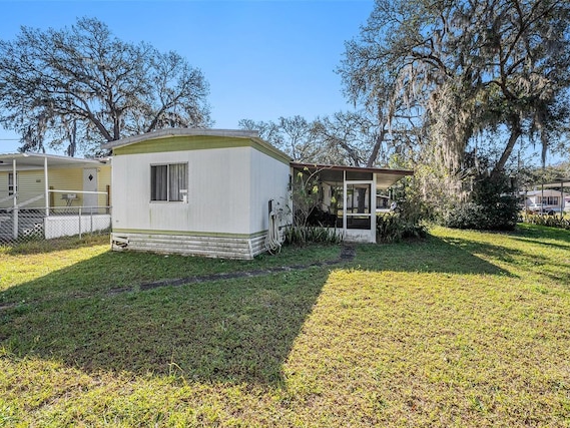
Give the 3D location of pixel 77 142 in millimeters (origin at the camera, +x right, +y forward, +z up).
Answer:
(-14629, 21344, 5019)

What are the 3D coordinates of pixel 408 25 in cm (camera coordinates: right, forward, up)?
(584, 1432, 891)

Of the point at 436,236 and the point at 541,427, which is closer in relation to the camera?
the point at 541,427

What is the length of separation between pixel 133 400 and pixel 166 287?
3014 millimetres

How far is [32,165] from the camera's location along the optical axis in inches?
498

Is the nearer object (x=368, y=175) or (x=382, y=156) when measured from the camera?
(x=368, y=175)

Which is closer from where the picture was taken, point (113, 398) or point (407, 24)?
point (113, 398)

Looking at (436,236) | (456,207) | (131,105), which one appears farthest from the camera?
(131,105)

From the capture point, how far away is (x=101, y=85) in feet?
61.4

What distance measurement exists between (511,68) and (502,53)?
105 cm

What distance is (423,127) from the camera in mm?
16399

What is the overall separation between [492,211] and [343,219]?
902 centimetres

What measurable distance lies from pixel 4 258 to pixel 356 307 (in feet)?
27.9

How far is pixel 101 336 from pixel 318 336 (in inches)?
94.7

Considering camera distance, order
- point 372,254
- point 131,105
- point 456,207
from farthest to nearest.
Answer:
point 131,105
point 456,207
point 372,254

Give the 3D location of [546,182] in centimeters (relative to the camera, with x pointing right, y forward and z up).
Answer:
(1477, 1709, 175)

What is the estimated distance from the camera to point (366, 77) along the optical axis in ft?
51.6

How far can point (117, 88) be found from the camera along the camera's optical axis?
62.9 ft

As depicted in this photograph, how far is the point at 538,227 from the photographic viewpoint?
1664 centimetres

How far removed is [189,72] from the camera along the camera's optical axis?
21416mm

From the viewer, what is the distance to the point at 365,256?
26.2 ft

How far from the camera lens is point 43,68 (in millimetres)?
17299

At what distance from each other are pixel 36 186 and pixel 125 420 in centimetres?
1609
